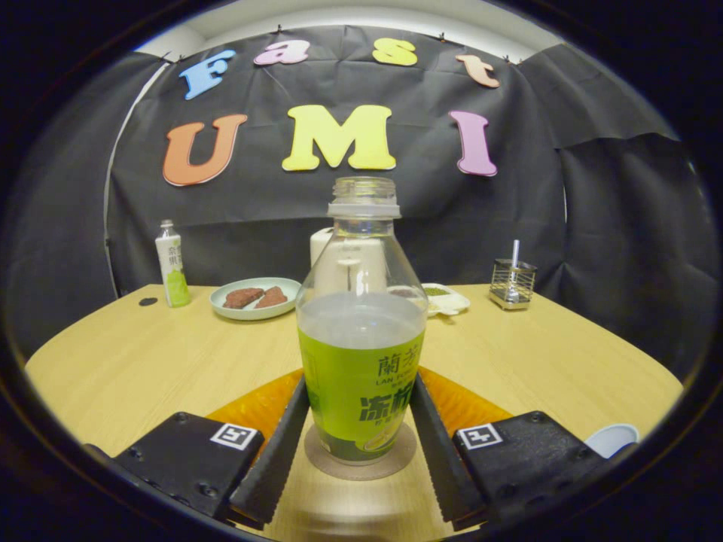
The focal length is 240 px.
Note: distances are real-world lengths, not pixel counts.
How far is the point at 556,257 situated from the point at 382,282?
1056 millimetres

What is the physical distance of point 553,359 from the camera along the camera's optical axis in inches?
9.38

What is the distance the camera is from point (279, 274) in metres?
0.654

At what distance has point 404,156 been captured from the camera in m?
0.645

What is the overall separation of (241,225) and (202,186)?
209 mm

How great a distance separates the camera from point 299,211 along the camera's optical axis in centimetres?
63.6

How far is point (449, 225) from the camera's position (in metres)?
0.701

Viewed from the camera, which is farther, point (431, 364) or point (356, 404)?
point (431, 364)

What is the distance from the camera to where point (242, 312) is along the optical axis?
0.374 meters

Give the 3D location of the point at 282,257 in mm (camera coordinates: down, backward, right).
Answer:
(-45, -647, -217)

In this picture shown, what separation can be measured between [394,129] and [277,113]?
1.235ft

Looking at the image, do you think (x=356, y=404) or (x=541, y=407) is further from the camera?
(x=541, y=407)

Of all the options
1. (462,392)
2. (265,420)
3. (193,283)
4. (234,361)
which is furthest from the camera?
(193,283)

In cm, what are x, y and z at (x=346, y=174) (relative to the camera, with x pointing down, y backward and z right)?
(-31.6, -64.0, -4.4)

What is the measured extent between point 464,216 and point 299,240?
1.662 ft

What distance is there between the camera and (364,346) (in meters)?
0.089

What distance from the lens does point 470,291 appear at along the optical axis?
557mm

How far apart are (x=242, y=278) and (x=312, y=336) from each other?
63.0 cm

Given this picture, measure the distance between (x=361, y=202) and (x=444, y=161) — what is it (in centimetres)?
70.9

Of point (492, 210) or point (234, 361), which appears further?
point (492, 210)

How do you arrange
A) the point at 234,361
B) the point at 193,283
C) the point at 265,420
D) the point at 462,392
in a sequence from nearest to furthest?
1. the point at 265,420
2. the point at 462,392
3. the point at 234,361
4. the point at 193,283

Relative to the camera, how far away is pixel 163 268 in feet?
1.235

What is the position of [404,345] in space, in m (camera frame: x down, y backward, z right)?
(0.035, -0.094, 0.018)
